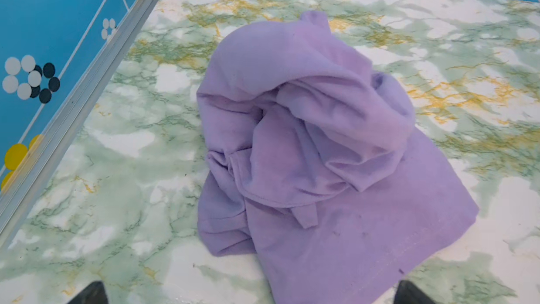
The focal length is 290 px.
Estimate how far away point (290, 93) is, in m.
0.18
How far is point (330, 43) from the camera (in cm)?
18.1
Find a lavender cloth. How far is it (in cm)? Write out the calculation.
Position in the image: (333, 191)
Edge pixels: (207, 246), (402, 88)
Span in the image = √((402 − 207)² + (246 − 88)²) = 251 px
Physical span ≈ 18.7 cm
Distance from the camera = focal length × physical span ÷ span in the image = 290 × 18.7 ÷ 251 = 21.6 cm
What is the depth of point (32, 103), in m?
0.34
